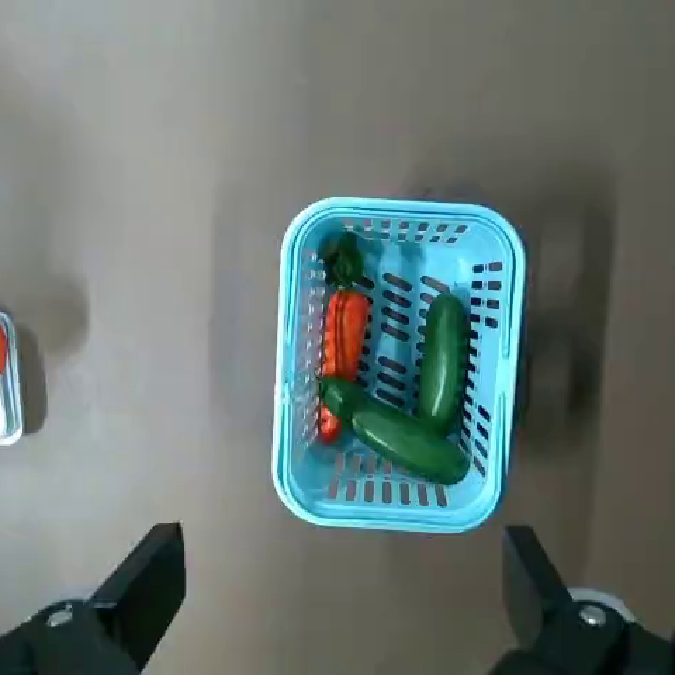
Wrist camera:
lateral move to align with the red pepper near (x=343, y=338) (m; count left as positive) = 0.027
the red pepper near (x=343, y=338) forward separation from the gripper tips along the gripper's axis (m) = 0.407
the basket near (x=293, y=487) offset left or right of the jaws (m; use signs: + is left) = 0.064
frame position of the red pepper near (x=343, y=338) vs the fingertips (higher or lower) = higher
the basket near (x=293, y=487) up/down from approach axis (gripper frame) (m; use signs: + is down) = 0.106
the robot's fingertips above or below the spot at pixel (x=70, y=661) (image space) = above
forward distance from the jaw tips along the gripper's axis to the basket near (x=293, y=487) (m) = 0.297
